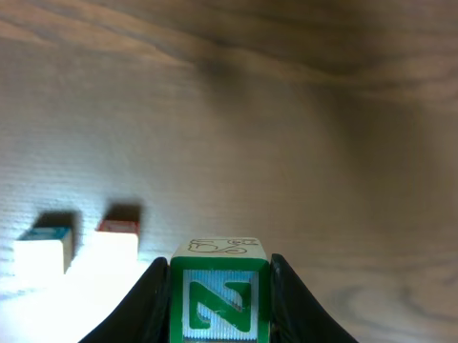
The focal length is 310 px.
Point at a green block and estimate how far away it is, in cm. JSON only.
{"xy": [219, 310], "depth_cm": 8.2}
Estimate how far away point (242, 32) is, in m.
0.246
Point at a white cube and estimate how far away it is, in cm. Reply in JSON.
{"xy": [43, 246], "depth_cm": 20.8}
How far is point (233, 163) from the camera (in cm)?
25.9
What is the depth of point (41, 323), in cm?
24.5
